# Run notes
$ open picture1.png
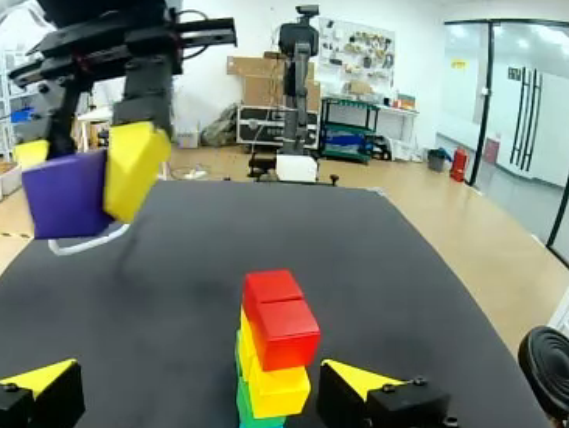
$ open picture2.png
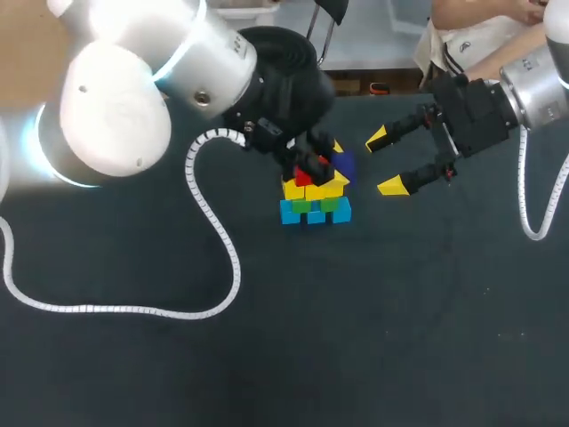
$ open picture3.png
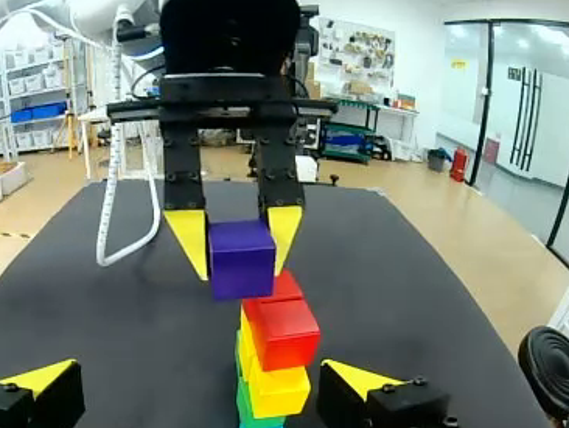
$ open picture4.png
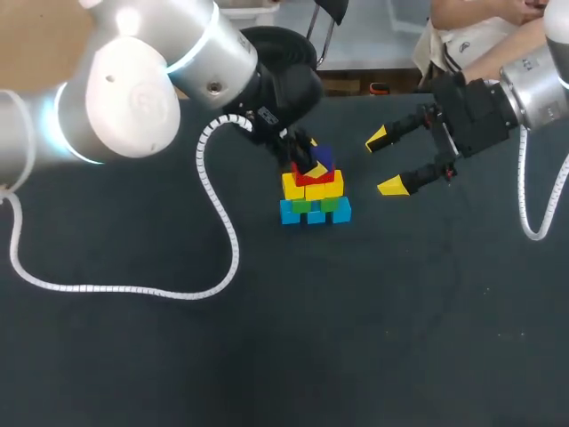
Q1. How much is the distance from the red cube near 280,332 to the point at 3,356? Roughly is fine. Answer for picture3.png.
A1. 0.3 m.

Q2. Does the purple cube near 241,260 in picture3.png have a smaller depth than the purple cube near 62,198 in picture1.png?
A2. No.

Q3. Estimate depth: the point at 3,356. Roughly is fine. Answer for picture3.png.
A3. 0.2 m.

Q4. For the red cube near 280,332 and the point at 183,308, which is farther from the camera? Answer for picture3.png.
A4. The point at 183,308.

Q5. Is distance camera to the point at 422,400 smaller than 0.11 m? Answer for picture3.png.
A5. Yes.

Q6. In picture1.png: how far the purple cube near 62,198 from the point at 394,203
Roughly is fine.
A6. 3.0 m.

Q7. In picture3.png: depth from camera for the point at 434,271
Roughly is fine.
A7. 0.5 m.

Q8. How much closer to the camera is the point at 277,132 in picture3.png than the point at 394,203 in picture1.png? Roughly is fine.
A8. 2.7 m.

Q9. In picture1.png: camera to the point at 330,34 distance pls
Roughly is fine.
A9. 4.1 m.

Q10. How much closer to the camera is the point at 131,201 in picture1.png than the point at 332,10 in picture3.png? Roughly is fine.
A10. 3.8 m.

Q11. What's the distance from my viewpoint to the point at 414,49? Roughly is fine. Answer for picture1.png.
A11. 4.2 m.

